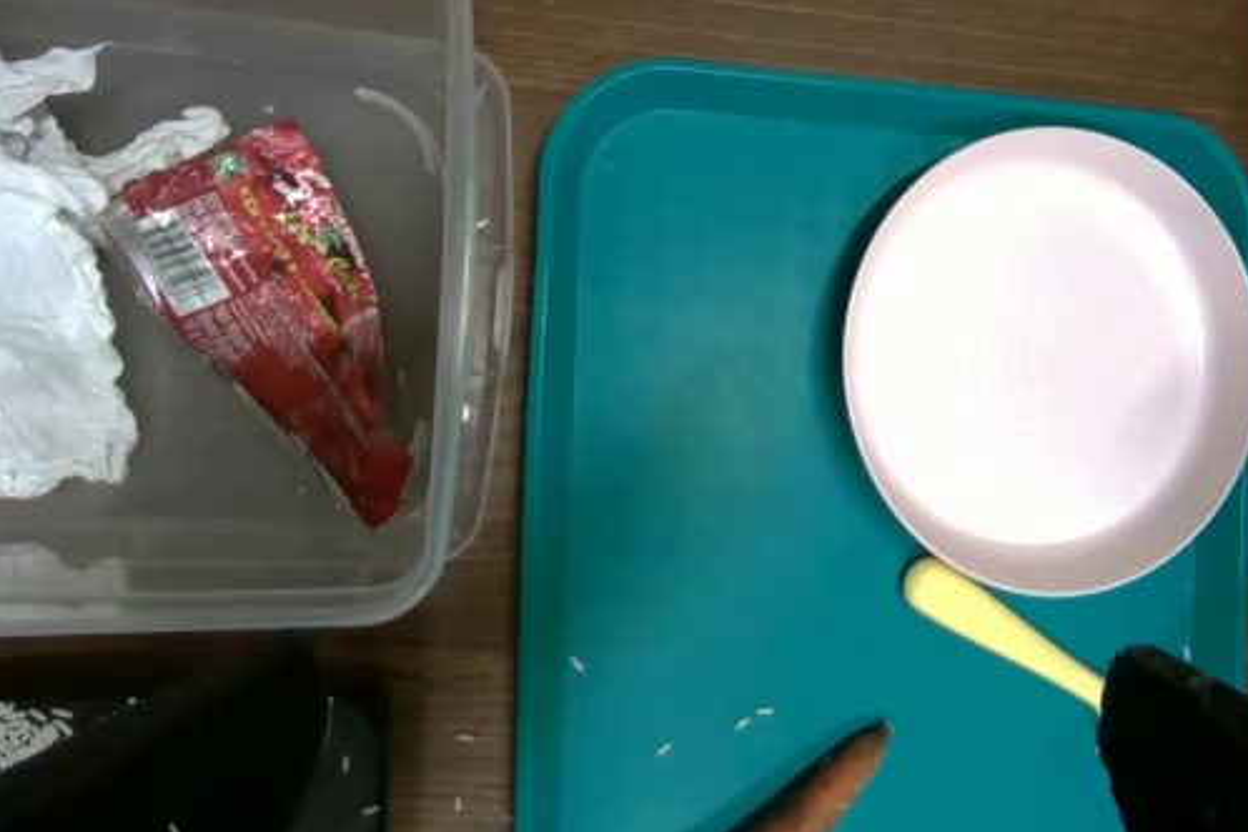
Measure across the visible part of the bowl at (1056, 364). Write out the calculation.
Real size ≈ 18.7 cm
Edge pixels: (1053, 129), (1053, 595)
Size in pixels = 595 - 129 = 466 px
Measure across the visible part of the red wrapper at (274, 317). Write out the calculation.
Real size ≈ 13.3 cm
Edge pixels: (195, 159), (378, 524)
Size in pixels = √((378 - 195)² + (524 - 159)²) = 408 px
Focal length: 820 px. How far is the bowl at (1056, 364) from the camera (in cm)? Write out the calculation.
Distance from the camera = focal length × real size / size in pixels = 820 × 18.7 / 466 = 32.9 cm
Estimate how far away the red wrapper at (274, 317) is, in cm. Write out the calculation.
Distance from the camera = focal length × real size / size in pixels = 820 × 13.3 / 408 = 26.7 cm
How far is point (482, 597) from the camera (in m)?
0.303
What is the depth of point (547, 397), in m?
0.296
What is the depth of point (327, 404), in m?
0.262
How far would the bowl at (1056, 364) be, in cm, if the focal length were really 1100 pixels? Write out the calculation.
Distance from the camera = focal length × real size / size in pixels = 1100 × 18.7 / 466 = 44.1 cm
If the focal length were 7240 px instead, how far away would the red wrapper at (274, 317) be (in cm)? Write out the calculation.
Distance from the camera = focal length × real size / size in pixels = 7240 × 13.3 / 408 = 236.0 cm
